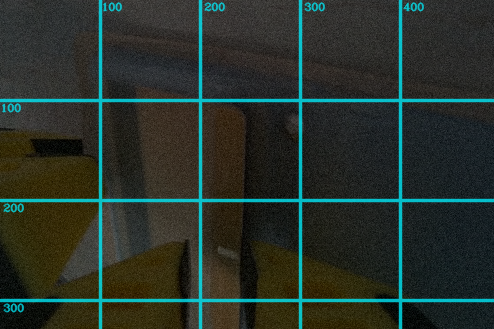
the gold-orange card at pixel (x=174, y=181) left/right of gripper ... left
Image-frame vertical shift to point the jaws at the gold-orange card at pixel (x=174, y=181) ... up
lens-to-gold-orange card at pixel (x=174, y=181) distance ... 4 inches
